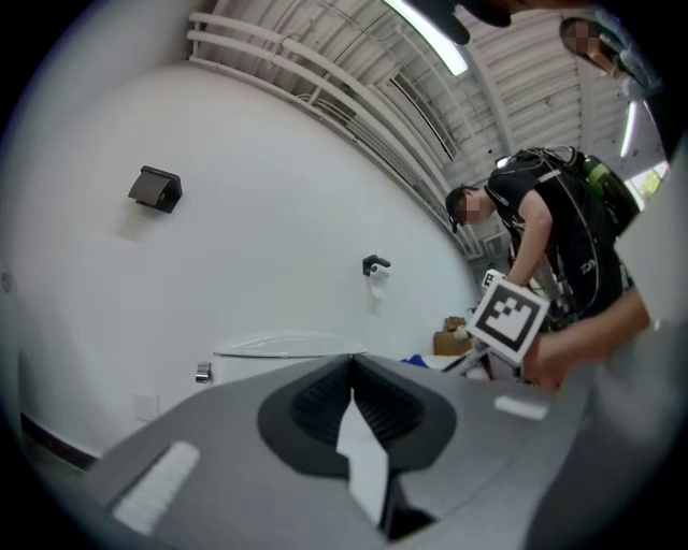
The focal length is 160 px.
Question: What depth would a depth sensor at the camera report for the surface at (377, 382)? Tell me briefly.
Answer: 0.3 feet.

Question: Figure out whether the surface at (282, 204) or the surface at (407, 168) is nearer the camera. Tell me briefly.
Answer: The closer one is the surface at (282, 204).

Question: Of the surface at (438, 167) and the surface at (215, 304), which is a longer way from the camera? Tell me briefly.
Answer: I'd go with the surface at (438, 167).

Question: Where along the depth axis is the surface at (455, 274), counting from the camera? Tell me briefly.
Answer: Depth: 8.1 feet.

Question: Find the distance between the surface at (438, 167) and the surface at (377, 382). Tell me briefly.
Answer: Roughly 8.2 feet.

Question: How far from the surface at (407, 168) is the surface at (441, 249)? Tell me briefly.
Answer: About 4.2 feet, straight-line.

